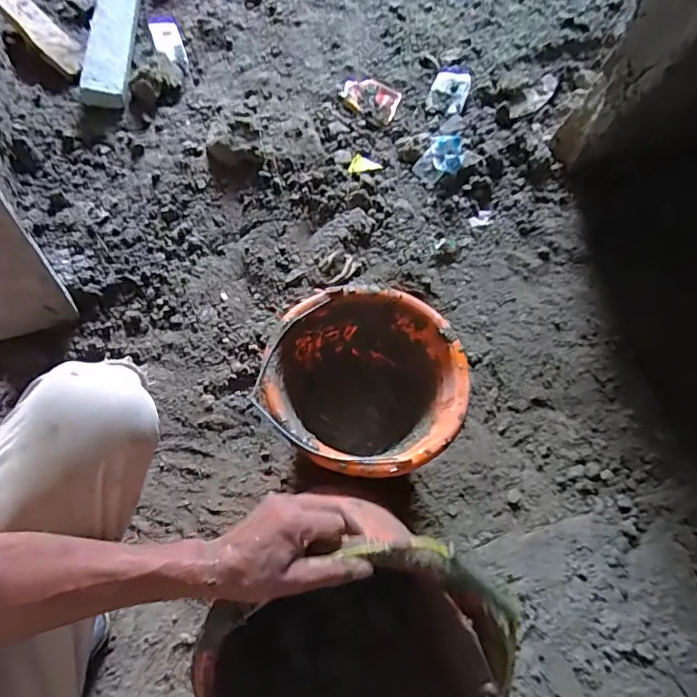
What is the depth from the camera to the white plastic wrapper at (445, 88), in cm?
102.9
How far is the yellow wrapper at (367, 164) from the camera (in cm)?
96.1
